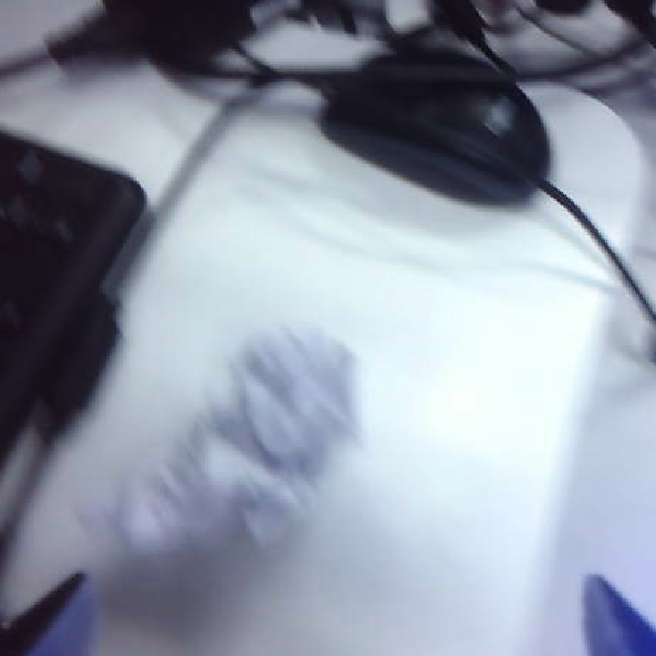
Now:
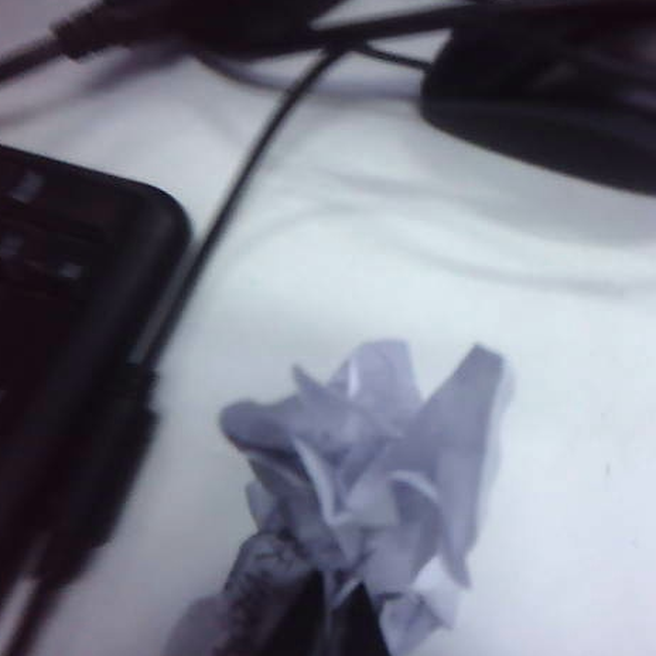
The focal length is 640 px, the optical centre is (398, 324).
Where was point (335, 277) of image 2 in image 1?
[249, 243]
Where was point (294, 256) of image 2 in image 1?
[220, 226]
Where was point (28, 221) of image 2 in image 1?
[31, 187]
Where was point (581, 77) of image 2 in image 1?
[421, 123]
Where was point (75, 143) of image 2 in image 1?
[57, 126]
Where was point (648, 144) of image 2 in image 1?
[461, 172]
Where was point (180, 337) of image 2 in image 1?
[136, 276]
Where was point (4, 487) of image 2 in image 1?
[19, 363]
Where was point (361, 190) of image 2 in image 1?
[272, 182]
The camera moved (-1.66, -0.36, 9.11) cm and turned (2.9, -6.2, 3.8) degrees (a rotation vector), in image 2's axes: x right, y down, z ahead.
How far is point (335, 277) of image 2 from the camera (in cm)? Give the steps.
Match in image 1: (249, 243)
Lens distortion: small
Without the rotation = (249, 243) rotated by (-2.9, 6.2, -3.8) degrees = (317, 285)
Parallax in x = 317 - 335 = -18 px
Pixels from centre = 317 - 398 = -81 px
Depth = (focal length * move right - pixels from centre * move ahead) / parallax = (640 * (-1.66) - (-81) * 9.11) / (-18) = (-1062.4 - (-737.91)) / (-18) = -324.49 / (-18) = 18.0 cm
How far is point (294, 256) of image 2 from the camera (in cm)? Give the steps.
Match in image 1: (220, 226)
Lens distortion: small
Without the rotation = (220, 226) rotated by (-2.9, 6.2, -3.8) degrees = (289, 270)
Parallax in y = 270 - 256 = 14 px
Pixels from centre = 270 - 324 = -54 px
Depth = (focal length * move down - pixels from centre * move ahead) / parallax = (640 * (-0.36) - (-54) * 9.11) / 14 = (-230.4 - (-491.94)) / 14 = 261.54 / 14 = 18.7 cm
